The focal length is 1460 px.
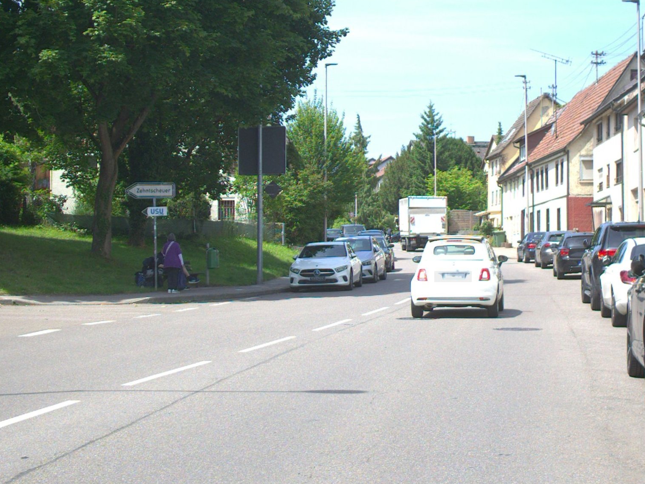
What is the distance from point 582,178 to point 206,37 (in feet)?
133

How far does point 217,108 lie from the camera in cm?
4213

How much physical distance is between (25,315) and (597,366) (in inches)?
586

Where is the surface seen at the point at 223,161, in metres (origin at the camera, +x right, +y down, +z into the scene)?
(-3.61, -2.93, 53.33)

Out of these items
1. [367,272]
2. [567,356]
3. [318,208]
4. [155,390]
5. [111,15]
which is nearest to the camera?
[155,390]

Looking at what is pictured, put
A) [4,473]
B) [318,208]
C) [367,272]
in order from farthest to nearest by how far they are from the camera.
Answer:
[318,208], [367,272], [4,473]

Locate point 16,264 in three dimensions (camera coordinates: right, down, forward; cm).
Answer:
(-806, 60, 3861)

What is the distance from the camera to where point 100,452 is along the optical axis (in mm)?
10233

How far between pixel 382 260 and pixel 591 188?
29619mm

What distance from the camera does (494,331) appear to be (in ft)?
74.9

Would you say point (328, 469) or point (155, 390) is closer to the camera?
point (328, 469)

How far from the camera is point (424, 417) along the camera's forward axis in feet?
40.1

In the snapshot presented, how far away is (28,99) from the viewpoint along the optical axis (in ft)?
128

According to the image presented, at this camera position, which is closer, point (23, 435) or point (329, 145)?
point (23, 435)

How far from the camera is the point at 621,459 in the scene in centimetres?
996

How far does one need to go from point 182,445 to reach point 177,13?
27361 millimetres

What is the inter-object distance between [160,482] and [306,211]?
63152 millimetres

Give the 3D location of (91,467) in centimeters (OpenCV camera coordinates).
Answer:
(-152, 147, 964)

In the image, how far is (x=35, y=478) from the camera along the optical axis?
9.18 m

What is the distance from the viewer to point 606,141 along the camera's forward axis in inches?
2934

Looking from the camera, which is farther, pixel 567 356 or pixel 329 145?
pixel 329 145

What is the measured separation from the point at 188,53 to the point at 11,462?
2959 centimetres

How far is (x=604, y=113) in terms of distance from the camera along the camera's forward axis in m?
75.4
